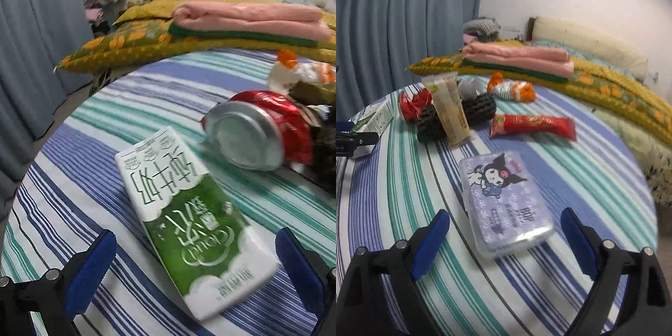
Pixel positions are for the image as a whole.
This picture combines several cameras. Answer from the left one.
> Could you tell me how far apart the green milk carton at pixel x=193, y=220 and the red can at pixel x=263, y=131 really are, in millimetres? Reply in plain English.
From the green milk carton at pixel x=193, y=220 to the red can at pixel x=263, y=131 it is 73 millimetres.
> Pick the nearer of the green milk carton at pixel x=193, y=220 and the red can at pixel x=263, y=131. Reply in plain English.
Between the green milk carton at pixel x=193, y=220 and the red can at pixel x=263, y=131, the one closer to the camera is the green milk carton.
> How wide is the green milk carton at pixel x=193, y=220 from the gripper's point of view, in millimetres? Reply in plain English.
The estimated width of the green milk carton at pixel x=193, y=220 is 46 millimetres.
